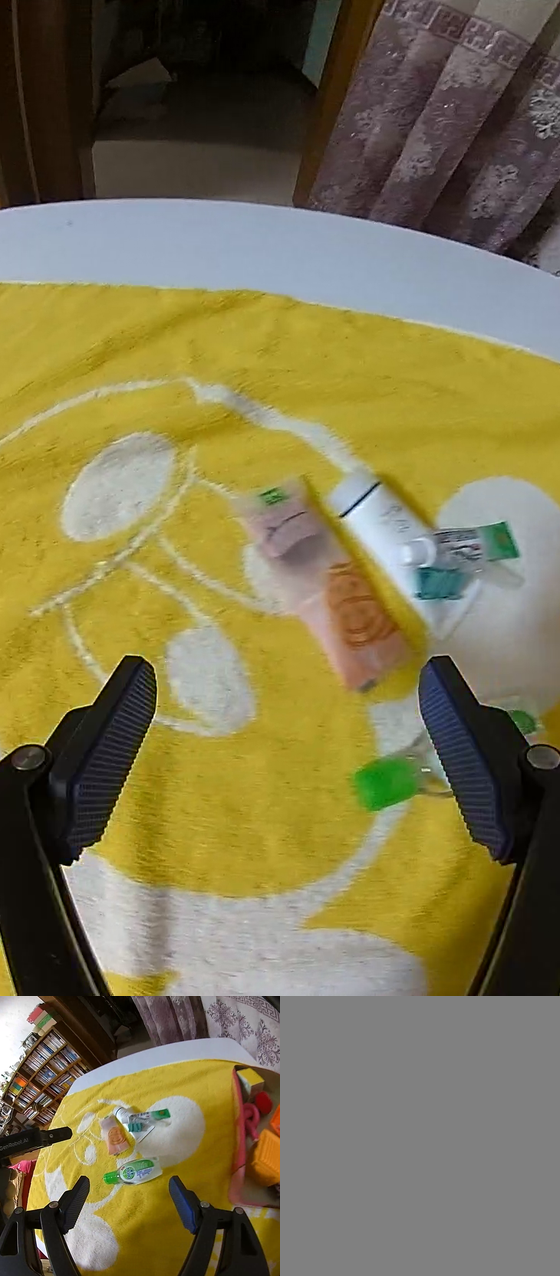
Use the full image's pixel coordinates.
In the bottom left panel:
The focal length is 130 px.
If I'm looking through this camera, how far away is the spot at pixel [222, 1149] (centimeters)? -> 18.5 cm.
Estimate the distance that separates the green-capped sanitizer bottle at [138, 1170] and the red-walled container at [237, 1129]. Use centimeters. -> 17.3 cm.
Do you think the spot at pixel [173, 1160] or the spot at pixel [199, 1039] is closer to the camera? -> The spot at pixel [173, 1160].
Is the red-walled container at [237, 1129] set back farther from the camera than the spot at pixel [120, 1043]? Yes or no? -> No.
